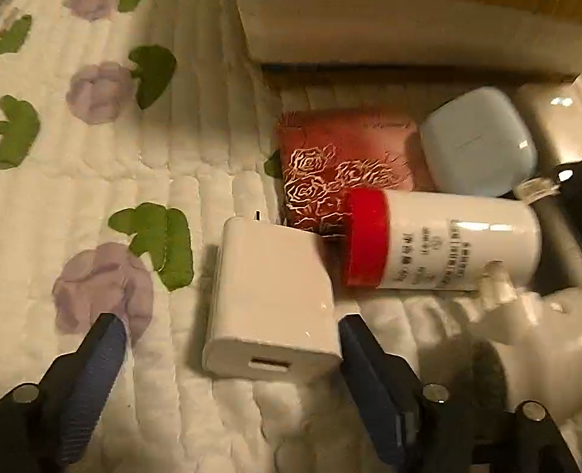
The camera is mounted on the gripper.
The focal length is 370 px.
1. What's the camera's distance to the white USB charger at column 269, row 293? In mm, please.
108 mm
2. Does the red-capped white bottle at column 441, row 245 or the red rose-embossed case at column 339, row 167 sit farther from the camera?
the red rose-embossed case
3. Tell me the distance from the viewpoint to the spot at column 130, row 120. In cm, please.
16.4 cm
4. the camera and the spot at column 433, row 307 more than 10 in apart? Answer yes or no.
no
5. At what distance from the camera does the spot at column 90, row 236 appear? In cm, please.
13.4 cm
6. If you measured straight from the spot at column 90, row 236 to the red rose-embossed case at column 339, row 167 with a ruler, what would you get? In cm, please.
11.0 cm
